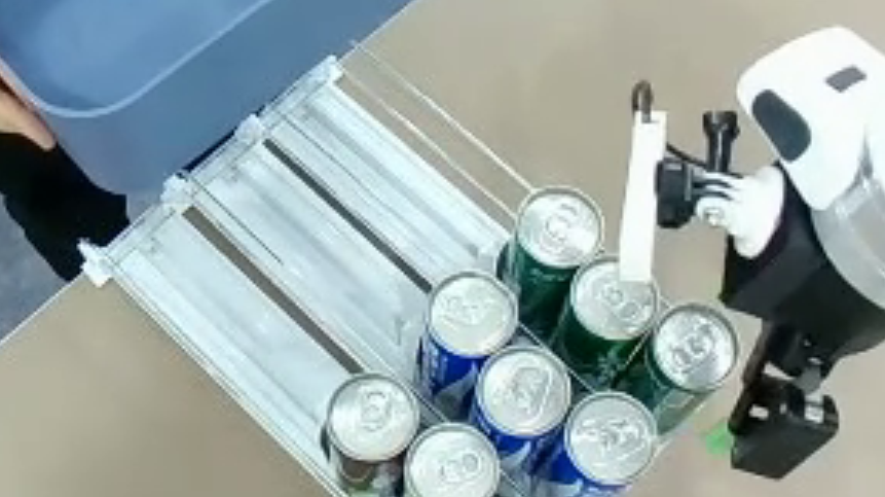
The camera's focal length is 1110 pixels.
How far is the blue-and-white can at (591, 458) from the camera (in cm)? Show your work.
Real size ~ 4.6 cm
Endpoints: (561, 436), (628, 486)
Size in pixels = sqrt((628 - 561)**2 + (486 - 436)**2) = 84 px
Depth = focal length * real size / size in pixels = 1110 * 4.6 / 84 = 60.8 cm
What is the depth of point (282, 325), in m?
0.760
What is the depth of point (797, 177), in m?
0.421
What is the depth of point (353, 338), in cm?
75.3
